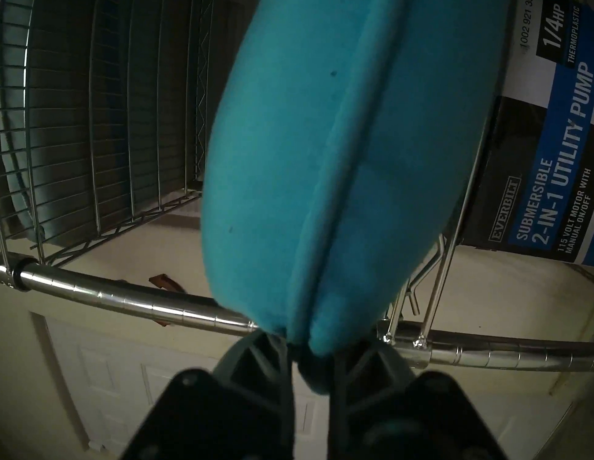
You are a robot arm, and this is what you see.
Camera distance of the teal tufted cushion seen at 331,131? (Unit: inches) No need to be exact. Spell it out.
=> three inches
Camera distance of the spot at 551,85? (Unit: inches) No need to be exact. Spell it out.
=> seven inches
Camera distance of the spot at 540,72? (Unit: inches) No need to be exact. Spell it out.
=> seven inches
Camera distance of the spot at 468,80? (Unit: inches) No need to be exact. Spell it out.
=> three inches
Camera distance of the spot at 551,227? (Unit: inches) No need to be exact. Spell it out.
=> eight inches
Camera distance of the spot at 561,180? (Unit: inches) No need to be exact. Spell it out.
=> seven inches
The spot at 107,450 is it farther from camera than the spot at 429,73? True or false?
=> true
